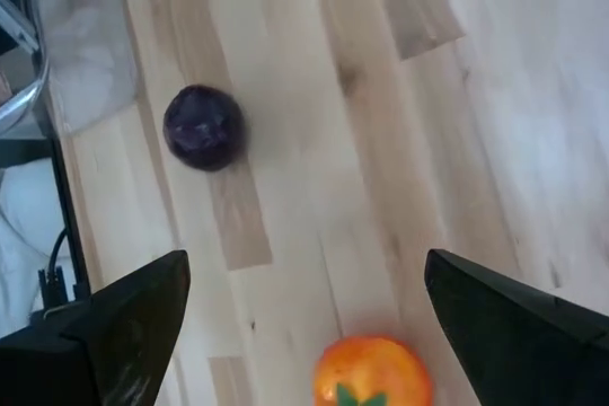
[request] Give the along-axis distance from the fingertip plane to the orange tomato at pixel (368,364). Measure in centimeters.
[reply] Approximately 7.1 cm.
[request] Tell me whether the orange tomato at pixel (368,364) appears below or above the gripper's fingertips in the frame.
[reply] In the frame, the orange tomato at pixel (368,364) is below the gripper's fingertips.
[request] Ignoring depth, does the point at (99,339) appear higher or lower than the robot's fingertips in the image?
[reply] In the image, the point at (99,339) appears lower than the robot's fingertips.
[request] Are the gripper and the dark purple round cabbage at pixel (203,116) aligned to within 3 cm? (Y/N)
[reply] N.
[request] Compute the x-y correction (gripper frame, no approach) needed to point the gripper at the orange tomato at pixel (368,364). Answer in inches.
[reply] You'd move 1.7 in right and 4.2 in down.
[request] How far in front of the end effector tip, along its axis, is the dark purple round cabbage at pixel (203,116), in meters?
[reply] Around 0.169 m to go.
